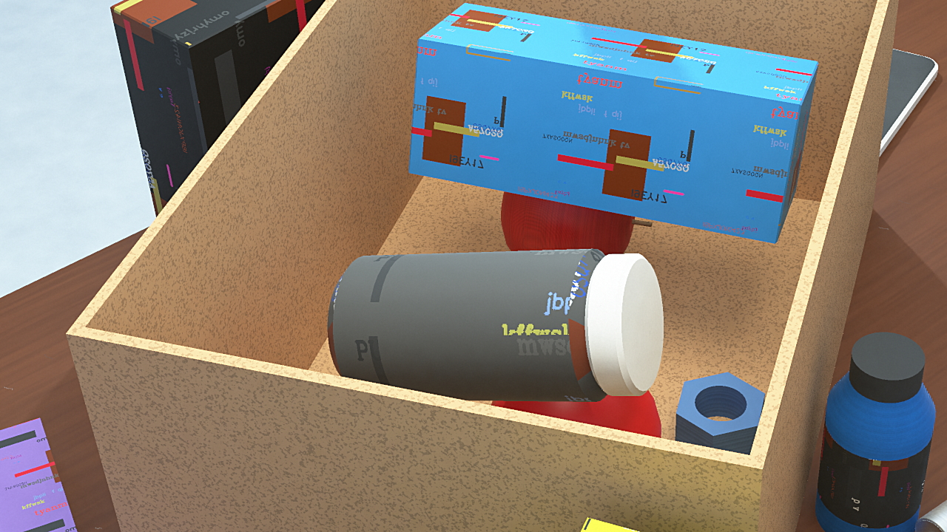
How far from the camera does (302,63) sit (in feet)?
2.516

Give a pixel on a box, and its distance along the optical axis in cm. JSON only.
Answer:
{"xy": [612, 119], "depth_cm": 75.6}

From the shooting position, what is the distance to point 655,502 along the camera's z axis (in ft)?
1.849

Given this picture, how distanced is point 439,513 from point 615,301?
10.7 cm

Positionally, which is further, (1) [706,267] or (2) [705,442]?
(1) [706,267]

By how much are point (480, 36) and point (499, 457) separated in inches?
10.66

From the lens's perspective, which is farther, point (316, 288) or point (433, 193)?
point (433, 193)

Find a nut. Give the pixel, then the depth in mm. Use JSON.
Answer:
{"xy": [719, 403], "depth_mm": 789}

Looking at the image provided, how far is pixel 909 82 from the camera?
1003 mm

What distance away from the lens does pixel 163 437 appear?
2.066ft

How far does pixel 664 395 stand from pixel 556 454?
25.1 cm

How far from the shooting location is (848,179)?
2.294ft

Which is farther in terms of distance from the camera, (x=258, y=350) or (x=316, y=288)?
(x=316, y=288)

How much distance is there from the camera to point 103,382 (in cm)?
62.1

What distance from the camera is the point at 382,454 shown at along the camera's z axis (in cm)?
59.5

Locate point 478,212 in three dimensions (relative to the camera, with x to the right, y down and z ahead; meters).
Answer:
(0.003, -0.030, 0.932)

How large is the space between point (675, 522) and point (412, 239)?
379mm

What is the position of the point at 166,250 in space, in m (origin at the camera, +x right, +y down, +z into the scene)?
(-0.124, -0.006, 0.666)

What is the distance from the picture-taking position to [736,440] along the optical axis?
29.98 inches
